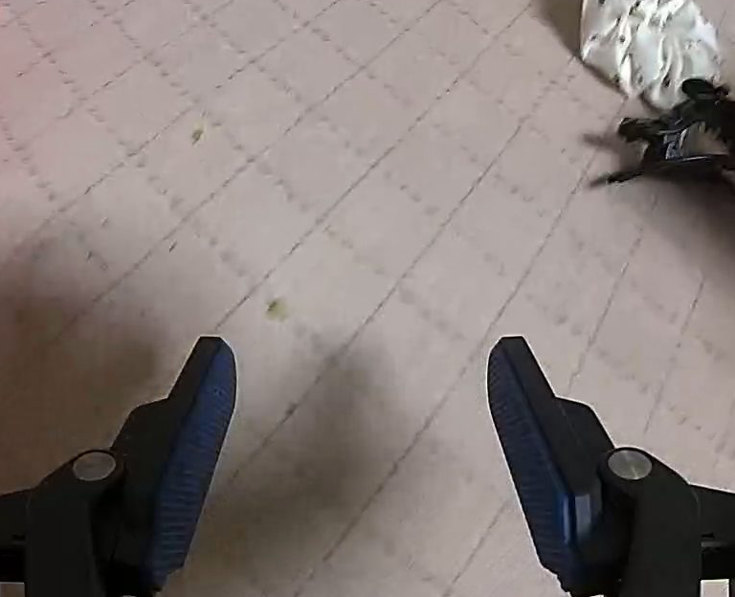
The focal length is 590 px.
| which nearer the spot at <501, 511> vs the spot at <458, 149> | spot at <501, 511> |
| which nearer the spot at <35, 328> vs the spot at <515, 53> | spot at <35, 328> |
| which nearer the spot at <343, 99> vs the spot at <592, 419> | spot at <592, 419> |
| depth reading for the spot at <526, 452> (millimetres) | 92 |
